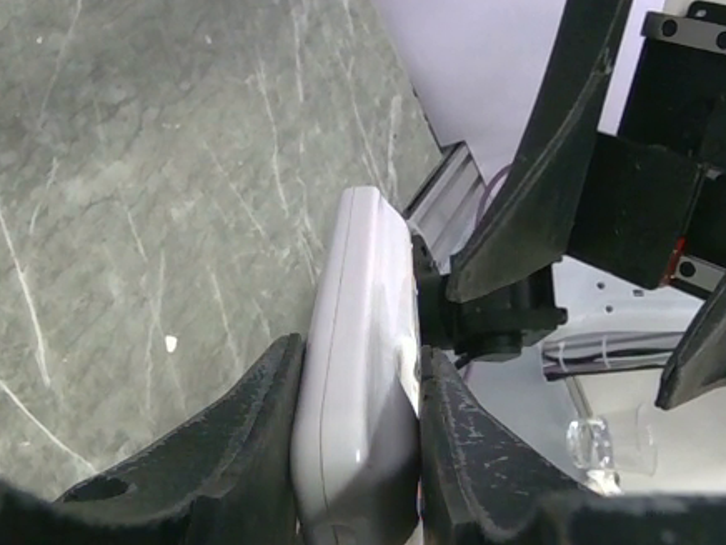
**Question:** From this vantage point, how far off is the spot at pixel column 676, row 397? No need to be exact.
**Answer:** It's about 18 cm away.

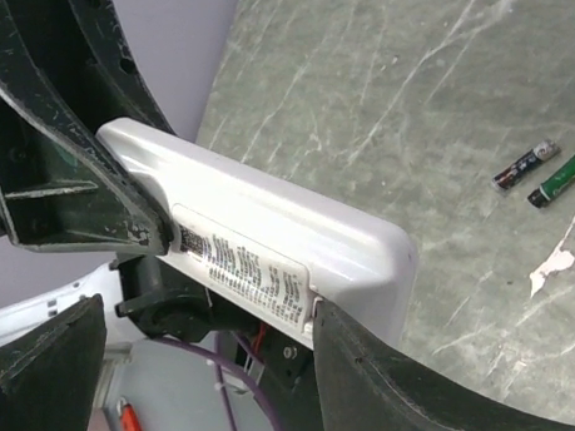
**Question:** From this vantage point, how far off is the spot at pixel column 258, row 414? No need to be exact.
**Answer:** It's about 54 cm away.

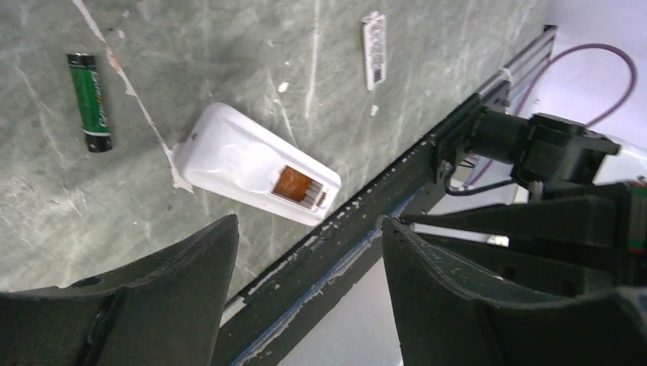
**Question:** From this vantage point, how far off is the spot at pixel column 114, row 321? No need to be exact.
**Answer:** It's about 6 cm away.

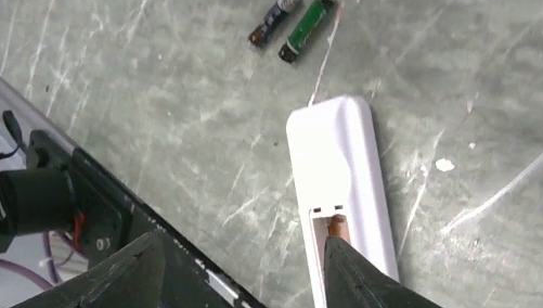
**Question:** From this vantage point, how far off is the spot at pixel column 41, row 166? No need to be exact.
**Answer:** It's about 48 cm away.

